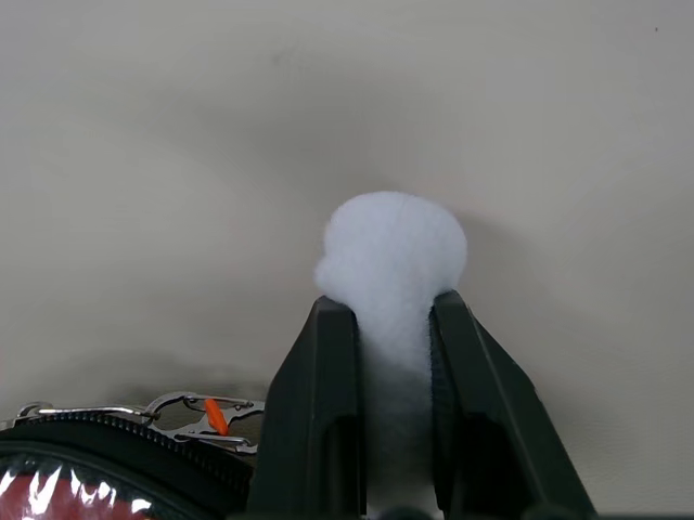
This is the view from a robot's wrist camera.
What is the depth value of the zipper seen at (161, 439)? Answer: 9.6 centimeters.
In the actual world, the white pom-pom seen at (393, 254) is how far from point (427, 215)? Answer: 1.3 centimeters.
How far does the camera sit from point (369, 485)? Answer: 6.9 centimeters.
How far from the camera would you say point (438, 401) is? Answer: 6.5 centimeters.
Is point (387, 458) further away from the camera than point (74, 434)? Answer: No.
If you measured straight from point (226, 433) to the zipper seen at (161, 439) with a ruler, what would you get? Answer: 1.4 centimeters.
